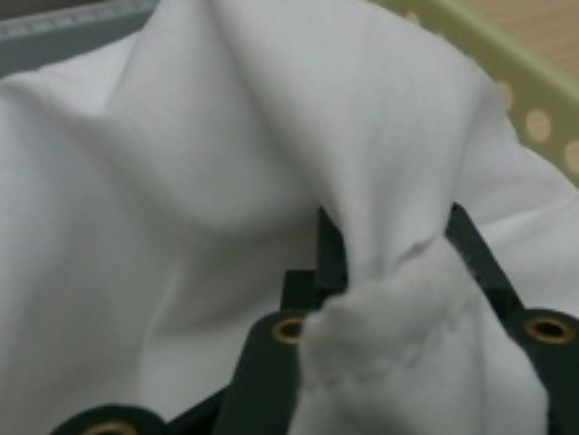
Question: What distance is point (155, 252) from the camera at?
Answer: Approximately 132 mm.

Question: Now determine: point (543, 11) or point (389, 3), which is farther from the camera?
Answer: Point (543, 11) is further.

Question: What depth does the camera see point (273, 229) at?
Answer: About 131 mm.

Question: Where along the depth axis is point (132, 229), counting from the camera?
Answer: About 127 mm from the camera.

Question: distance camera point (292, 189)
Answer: About 125 mm.

